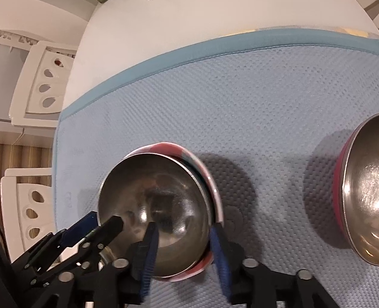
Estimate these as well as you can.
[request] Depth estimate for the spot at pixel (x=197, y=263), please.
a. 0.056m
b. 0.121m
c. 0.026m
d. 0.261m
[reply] b.
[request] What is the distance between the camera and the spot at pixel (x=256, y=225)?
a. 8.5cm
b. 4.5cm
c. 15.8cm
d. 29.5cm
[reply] c.
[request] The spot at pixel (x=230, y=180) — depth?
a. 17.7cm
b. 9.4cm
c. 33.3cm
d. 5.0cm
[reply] a.
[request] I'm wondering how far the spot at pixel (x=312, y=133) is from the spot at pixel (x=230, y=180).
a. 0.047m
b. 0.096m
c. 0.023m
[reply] b.
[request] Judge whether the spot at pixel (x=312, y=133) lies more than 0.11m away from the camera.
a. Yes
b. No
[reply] a.
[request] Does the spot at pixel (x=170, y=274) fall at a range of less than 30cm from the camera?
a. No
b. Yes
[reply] b.
